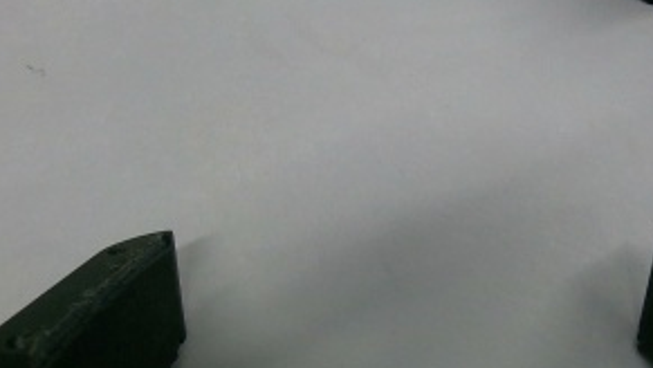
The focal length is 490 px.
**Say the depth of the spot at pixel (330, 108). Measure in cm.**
The depth is 12.7 cm.

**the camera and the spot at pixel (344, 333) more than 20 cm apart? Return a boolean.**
False

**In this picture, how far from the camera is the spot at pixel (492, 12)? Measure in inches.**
It's roughly 5.5 in from the lens.

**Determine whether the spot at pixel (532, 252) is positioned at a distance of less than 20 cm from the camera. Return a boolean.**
True

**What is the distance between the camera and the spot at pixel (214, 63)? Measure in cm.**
That's 13.8 cm.

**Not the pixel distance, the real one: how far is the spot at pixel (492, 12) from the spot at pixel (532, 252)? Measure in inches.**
Looks like 3.0 in.

